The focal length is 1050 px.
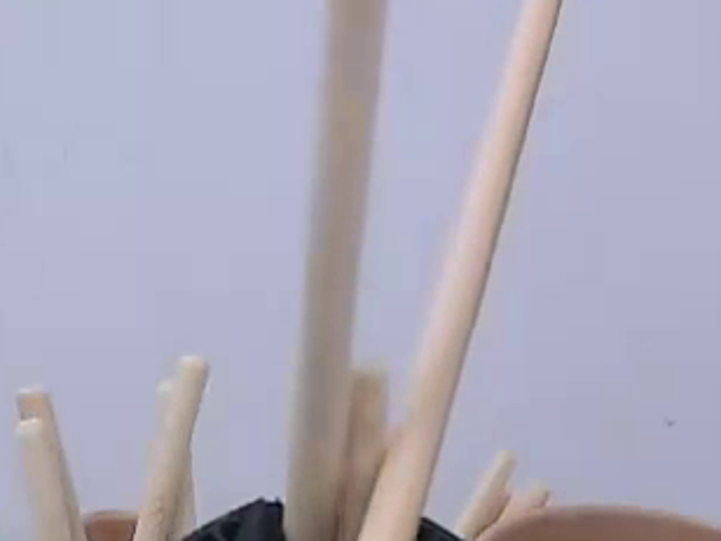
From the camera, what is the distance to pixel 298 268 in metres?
0.431

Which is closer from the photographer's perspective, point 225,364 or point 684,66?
point 684,66

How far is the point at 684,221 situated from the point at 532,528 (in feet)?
0.794

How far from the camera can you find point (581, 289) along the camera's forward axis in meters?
0.417

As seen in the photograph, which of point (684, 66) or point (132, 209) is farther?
point (132, 209)

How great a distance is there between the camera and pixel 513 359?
1.404ft

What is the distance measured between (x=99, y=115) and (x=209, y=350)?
10.4 centimetres

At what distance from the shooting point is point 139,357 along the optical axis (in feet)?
1.487

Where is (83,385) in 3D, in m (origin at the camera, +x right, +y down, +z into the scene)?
(-0.120, 0.050, 0.460)

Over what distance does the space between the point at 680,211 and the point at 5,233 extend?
273 mm

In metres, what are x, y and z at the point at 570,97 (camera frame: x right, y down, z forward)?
(0.078, -0.065, 0.396)

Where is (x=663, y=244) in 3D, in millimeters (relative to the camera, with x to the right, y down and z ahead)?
(118, -10, 408)

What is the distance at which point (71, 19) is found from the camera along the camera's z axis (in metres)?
0.415

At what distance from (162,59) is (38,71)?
0.050 meters

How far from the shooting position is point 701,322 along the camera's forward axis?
414 mm

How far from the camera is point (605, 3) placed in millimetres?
384

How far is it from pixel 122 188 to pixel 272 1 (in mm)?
98

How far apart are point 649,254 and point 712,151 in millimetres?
45

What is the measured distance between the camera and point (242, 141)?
0.420 m

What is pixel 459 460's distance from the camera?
1.452 feet
